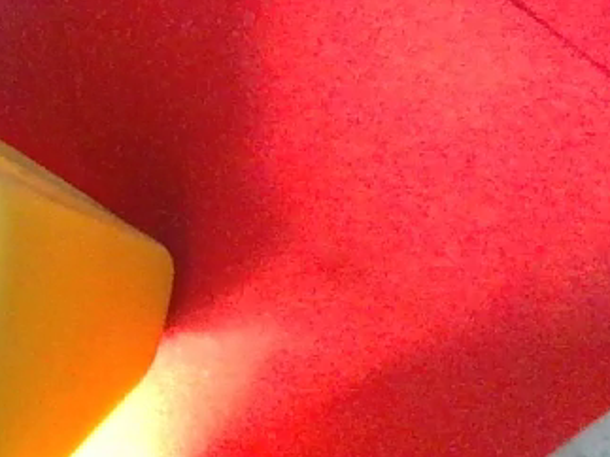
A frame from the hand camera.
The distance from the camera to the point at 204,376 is 8.3 centimeters.
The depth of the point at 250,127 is 7.6 centimeters.
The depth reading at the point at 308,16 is 7.2 centimeters.
